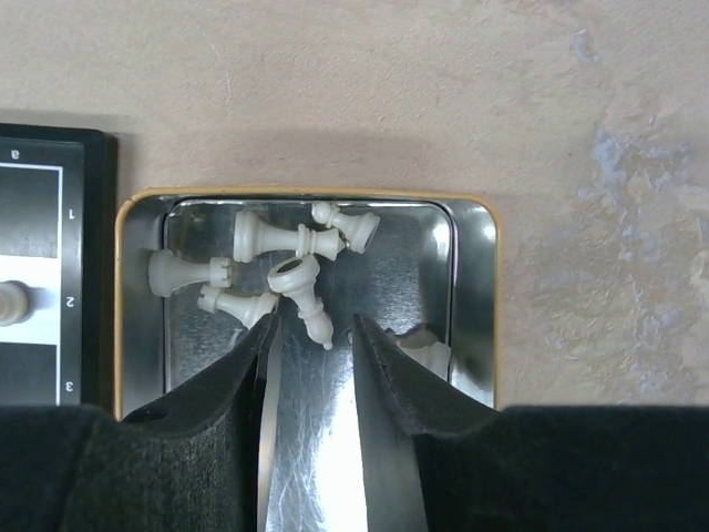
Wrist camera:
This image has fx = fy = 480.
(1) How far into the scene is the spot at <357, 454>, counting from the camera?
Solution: ~19.7 centimetres
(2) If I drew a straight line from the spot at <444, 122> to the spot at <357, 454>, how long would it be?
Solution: ~13.9 centimetres
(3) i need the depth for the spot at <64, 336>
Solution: ~16.7 centimetres
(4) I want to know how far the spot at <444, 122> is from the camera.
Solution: ~19.3 centimetres
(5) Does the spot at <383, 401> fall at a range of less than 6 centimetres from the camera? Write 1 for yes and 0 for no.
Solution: 0
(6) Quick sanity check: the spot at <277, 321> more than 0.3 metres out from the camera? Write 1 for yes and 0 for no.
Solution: 0
